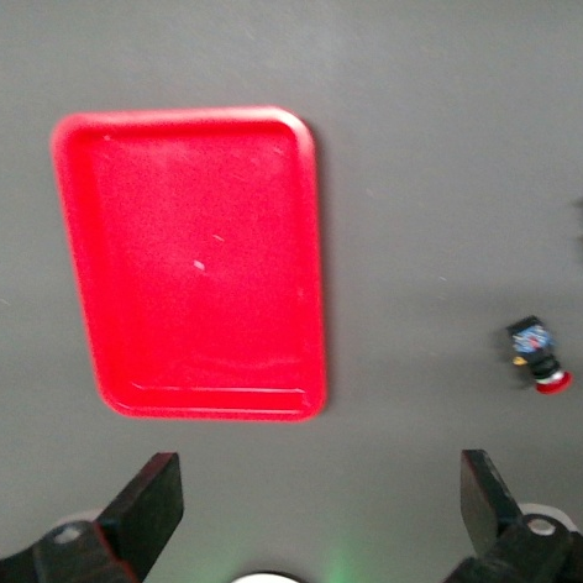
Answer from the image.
In the wrist camera image, pointing straight at the red tray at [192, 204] requires the gripper to move up.
The forward distance from the fingertips along the tool axis to the red tray is 357mm.
The lateral move that lines the hand up with the red tray is 162mm left.
